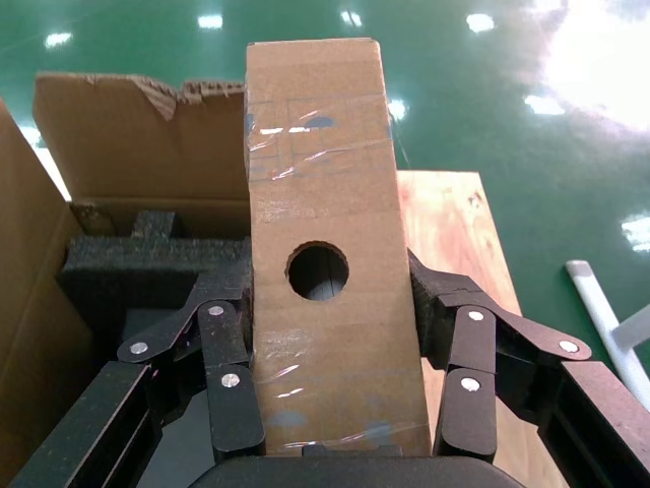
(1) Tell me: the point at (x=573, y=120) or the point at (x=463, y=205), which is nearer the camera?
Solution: the point at (x=463, y=205)
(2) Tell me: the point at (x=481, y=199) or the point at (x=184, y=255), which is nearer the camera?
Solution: the point at (x=184, y=255)
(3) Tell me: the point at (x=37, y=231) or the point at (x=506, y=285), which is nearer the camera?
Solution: the point at (x=37, y=231)
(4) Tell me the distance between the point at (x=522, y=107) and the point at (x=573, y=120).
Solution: around 0.20 metres
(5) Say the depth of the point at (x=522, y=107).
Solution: around 1.73 metres
